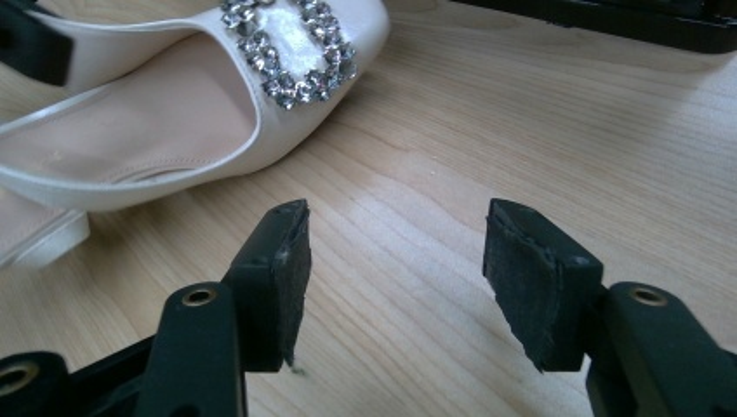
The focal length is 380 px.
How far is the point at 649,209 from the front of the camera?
135 mm

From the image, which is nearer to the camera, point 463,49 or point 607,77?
point 607,77

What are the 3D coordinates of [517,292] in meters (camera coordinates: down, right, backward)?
(0.019, 0.034, -0.085)

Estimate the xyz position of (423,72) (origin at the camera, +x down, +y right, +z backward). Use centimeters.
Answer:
(-7.2, 3.0, -19.8)

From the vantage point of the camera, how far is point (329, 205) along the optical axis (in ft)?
0.565

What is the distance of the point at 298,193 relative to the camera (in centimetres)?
18.1

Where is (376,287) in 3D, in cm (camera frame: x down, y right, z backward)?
(3.1, 0.4, -14.8)

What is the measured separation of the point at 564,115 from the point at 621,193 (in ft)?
0.140

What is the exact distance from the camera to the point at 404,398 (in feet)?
0.416

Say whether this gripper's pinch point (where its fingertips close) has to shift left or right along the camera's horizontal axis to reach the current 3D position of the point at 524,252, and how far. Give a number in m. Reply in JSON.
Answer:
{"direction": "right", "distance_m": 0.025}

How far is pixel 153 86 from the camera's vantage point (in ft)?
0.603

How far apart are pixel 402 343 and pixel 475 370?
0.026 m

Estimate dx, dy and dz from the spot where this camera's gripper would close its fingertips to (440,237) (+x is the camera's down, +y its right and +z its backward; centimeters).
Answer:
(0.3, 2.1, -3.9)

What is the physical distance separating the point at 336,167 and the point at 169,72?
95 millimetres

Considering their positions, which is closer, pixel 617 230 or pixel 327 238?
pixel 617 230

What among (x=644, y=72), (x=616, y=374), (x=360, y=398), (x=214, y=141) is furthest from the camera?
(x=214, y=141)

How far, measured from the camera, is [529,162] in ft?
0.513

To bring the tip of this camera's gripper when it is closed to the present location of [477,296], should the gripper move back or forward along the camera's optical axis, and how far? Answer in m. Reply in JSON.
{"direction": "forward", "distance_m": 0.024}

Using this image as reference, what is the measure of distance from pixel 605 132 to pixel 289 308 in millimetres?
146

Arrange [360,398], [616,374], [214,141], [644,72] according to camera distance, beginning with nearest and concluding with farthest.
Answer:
[616,374] < [360,398] < [644,72] < [214,141]

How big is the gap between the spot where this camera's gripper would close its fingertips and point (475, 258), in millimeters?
46

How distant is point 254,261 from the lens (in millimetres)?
70

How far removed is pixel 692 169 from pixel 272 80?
6.53 inches

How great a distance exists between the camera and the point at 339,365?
0.451ft

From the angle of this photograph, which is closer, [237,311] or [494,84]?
[237,311]

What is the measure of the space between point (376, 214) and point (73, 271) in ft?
0.534

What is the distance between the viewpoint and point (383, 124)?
18.8 centimetres
